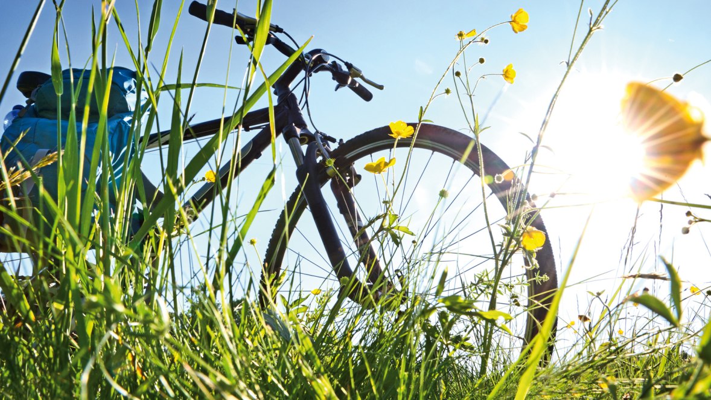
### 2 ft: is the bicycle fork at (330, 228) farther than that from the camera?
yes

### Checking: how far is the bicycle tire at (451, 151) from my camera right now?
From where the picture was taken, the bicycle tire at (451, 151) is about 4.3 ft away.

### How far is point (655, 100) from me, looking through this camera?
The distance from the camera to point (655, 100) comes out to 1.5 ft.

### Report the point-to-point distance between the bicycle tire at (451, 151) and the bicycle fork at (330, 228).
The distance of the bicycle tire at (451, 151) from the bicycle fork at (330, 228) is about 1.0 ft.

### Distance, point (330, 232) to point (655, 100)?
Taking depth into account, point (330, 232) and point (655, 100) are 3.2 ft apart.

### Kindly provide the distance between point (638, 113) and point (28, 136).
The 3D distance between point (638, 113) and point (28, 136) comes to 5.3 ft.

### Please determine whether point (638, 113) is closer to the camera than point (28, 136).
yes

